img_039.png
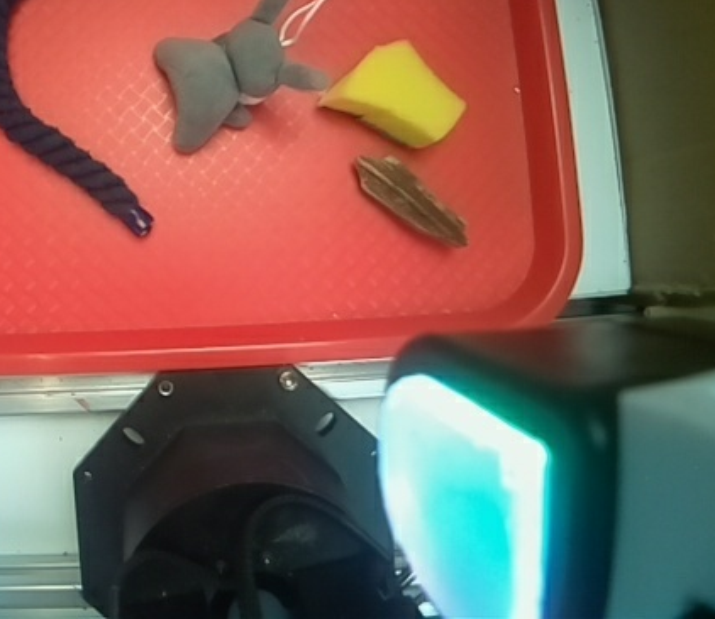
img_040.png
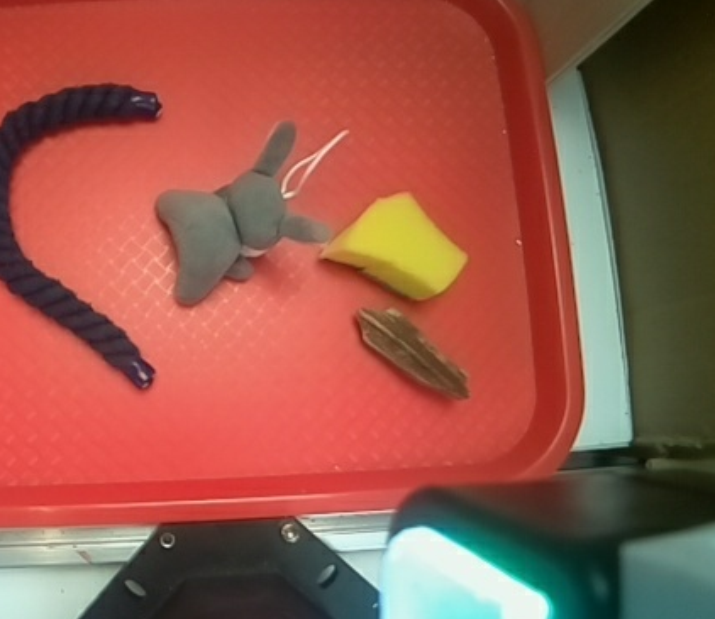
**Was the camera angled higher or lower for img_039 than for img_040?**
lower

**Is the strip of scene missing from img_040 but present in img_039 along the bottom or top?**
bottom

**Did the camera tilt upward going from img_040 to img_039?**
no

